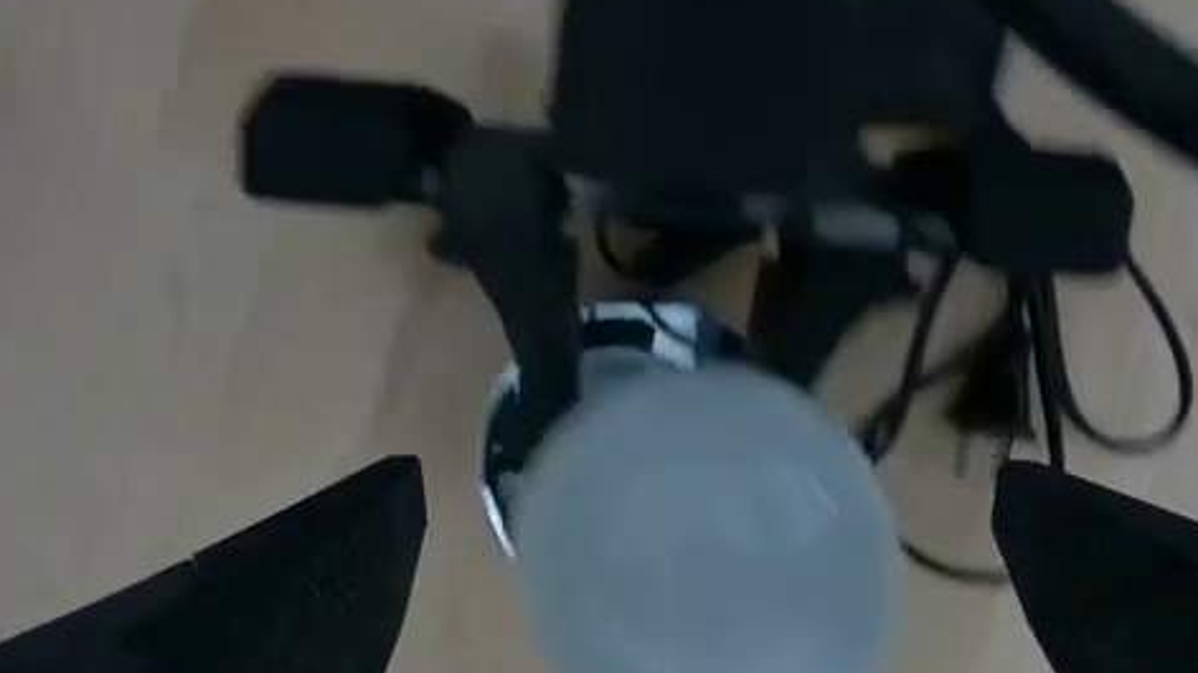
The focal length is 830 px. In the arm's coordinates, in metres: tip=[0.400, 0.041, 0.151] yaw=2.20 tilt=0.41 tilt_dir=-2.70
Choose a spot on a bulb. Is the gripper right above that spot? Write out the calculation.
Bulb: at (699, 572)
Spot straight below the gripper: (690, 473)
Error right in the image: about 0.001 m
Error up in the image: about -0.014 m
Image right, in the arm's axes = (cos(yaw), sin(yaw)) = (cos(2.20), sin(2.20)) = (-0.589, 0.808)
Image up, in the arm's axes = (-sin(yaw), cos(yaw)) = (-0.808, -0.589)
Move = error right * image right + error up * image up = 0.001 * (-0.589, 0.808) + (-0.014) * (-0.808, -0.589) = (0.011, 0.009) m
Target = tip + move = (0.400, 0.041) + (0.011, 0.009) = (0.411, 0.050) m
Distance to move = sqrt(0.011^2 + 0.009^2) = 0.014 m
Lined up (within 0.02 m)? 0.014 < 0.02, so yes
